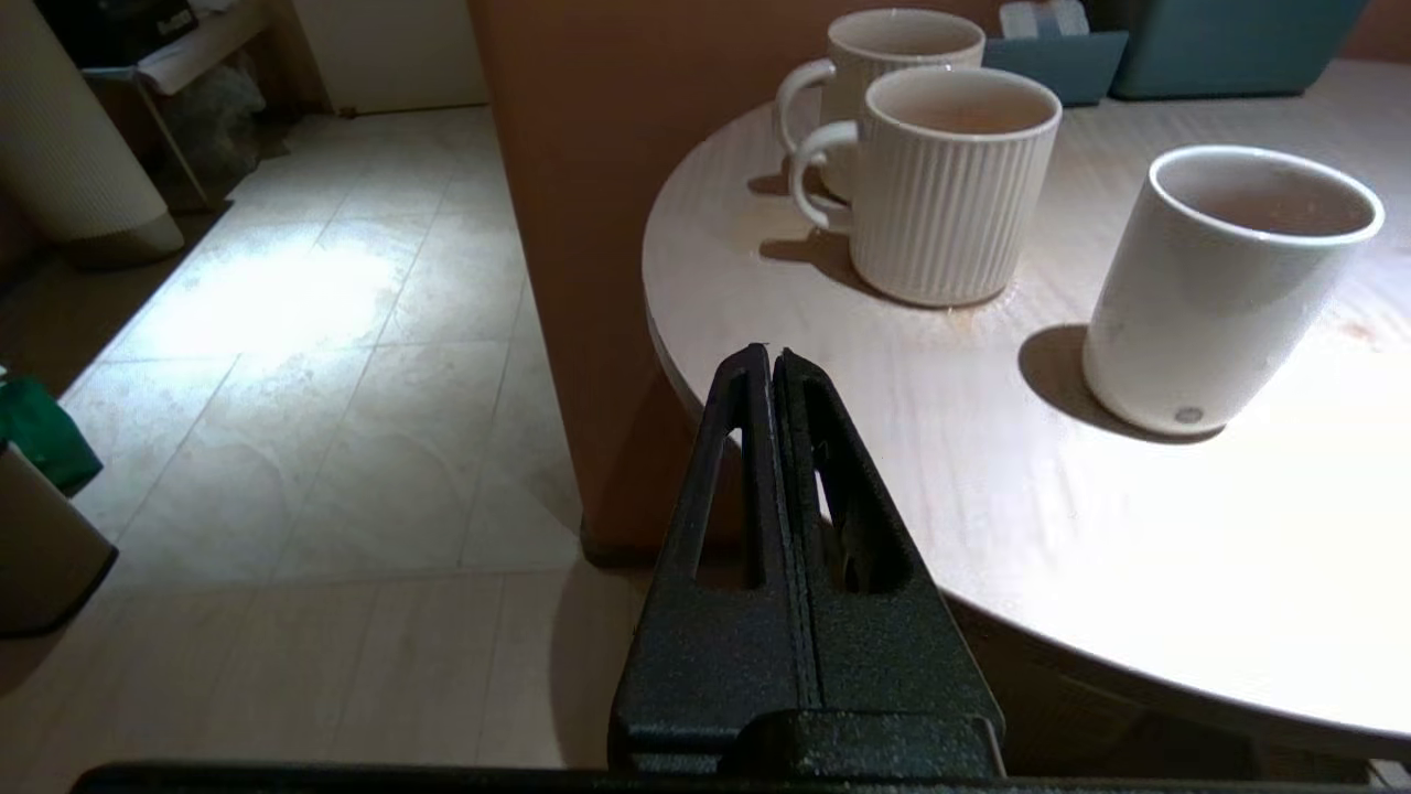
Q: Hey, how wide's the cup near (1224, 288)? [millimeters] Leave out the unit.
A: 79
